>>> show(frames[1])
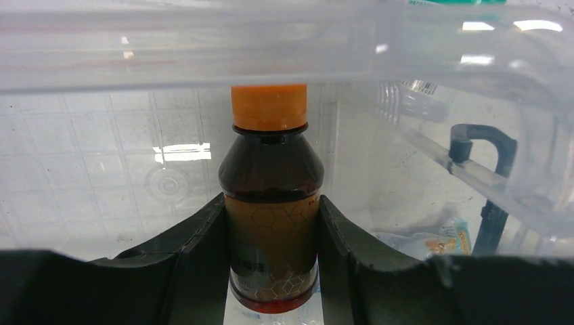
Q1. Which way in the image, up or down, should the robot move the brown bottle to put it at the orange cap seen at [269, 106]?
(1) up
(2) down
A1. 1

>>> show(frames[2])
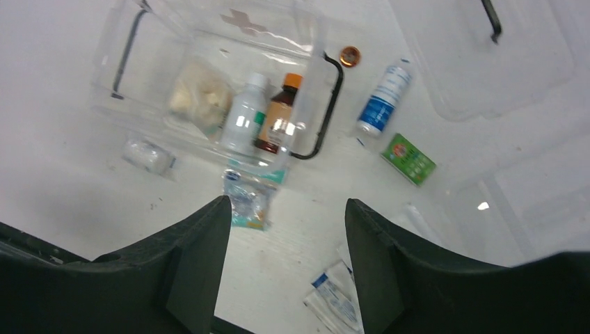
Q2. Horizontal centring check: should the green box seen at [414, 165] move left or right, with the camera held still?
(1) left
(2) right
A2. 1

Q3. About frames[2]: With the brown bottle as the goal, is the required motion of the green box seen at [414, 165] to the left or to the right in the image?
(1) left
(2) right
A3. 1

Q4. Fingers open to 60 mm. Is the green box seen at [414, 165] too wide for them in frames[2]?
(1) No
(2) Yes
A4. 1

